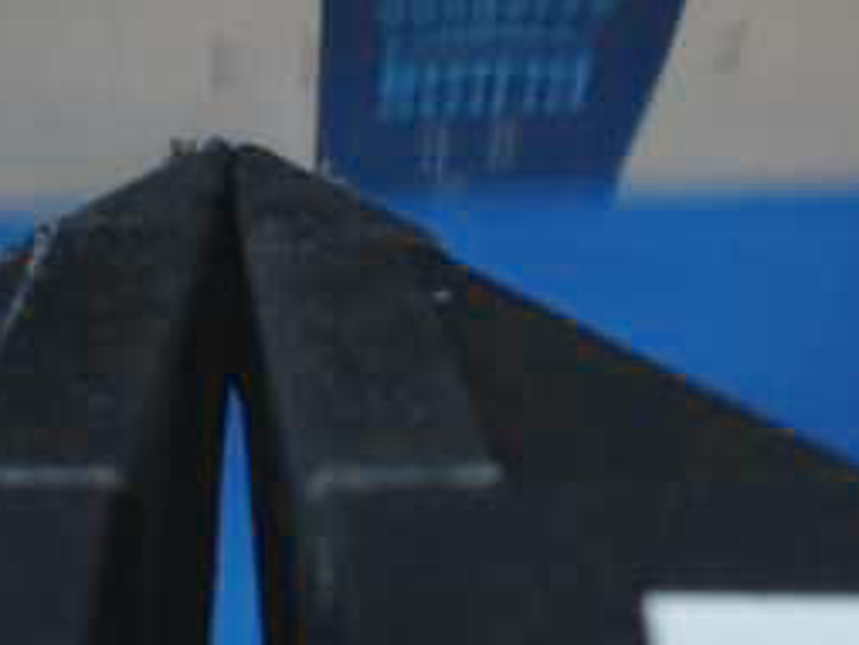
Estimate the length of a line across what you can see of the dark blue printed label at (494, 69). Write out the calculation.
Actual span: about 5.0 cm
Edges: (320, 69), (660, 69)
Span in pixels = 660 - 320 = 340 px
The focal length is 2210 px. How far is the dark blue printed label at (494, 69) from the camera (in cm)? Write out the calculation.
Distance = focal length * actual span / span in pixels = 2210 * 5.0 / 340 = 32.5 cm
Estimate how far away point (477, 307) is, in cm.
12.0
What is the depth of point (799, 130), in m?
0.340
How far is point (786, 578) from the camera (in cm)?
8.6
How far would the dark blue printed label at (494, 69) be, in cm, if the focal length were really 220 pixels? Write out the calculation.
Distance = focal length * actual span / span in pixels = 220 * 5.0 / 340 = 3.2 cm
